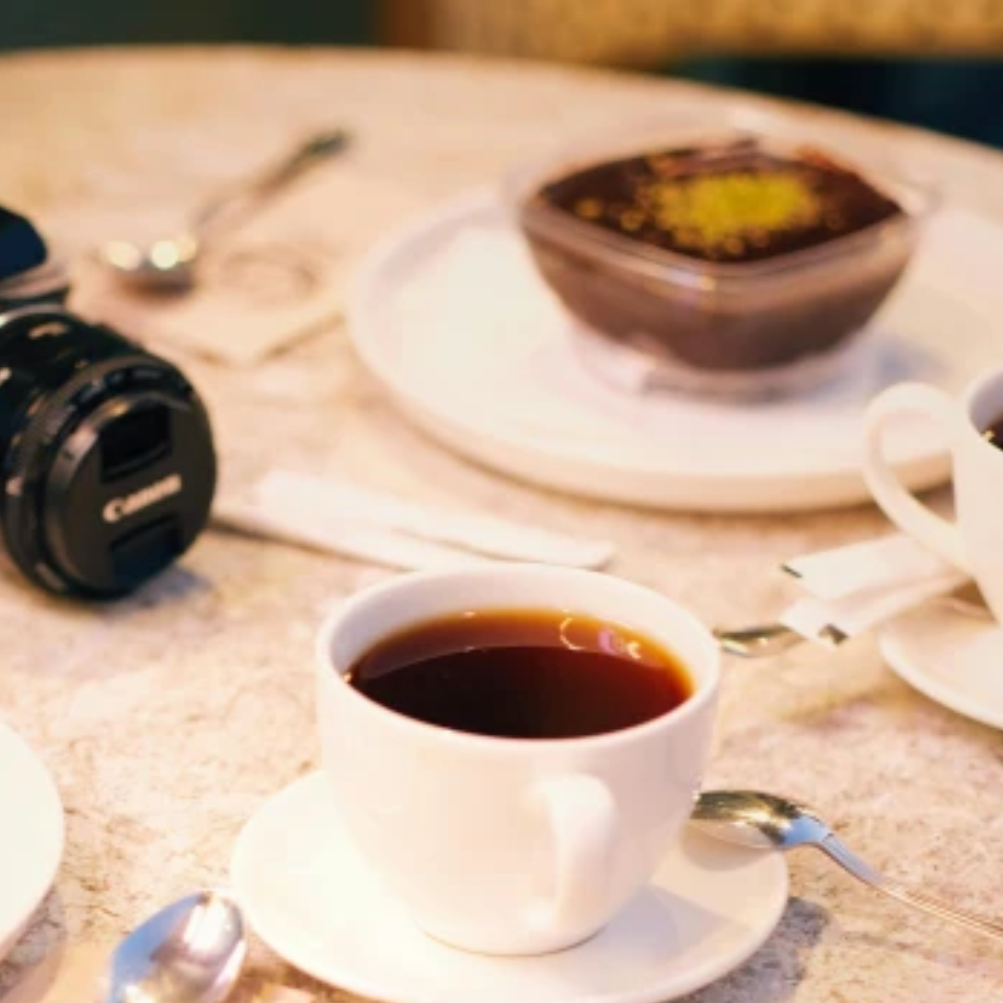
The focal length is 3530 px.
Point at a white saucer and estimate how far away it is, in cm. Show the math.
Position in the image: (449, 981)
Edge pixels: (237, 895), (760, 946)
Size in pixels = sqrt((760 - 237)^2 + (946 - 895)^2) = 525 px
Real size: about 13.3 cm
Depth = focal length * real size / size in pixels = 3530 * 13.3 / 525 = 89.4 cm
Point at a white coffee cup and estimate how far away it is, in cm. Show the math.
Position in the image: (512, 794)
Edge pixels: (320, 731), (691, 806)
Size in pixels = sqrt((691 - 320)^2 + (806 - 731)^2) = 379 px
Real size: about 9.2 cm
Depth = focal length * real size / size in pixels = 3530 * 9.2 / 379 = 85.7 cm
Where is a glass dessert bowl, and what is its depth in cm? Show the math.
Position in the image: (719, 254)
Edge pixels: (527, 242), (906, 262)
Size in pixels = sqrt((906 - 527)^2 + (262 - 242)^2) = 380 px
Real size: about 12.6 cm
Depth = focal length * real size / size in pixels = 3530 * 12.6 / 380 = 117.0 cm
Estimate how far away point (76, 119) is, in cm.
148.3
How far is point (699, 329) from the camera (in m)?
1.16
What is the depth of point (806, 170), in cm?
123.2
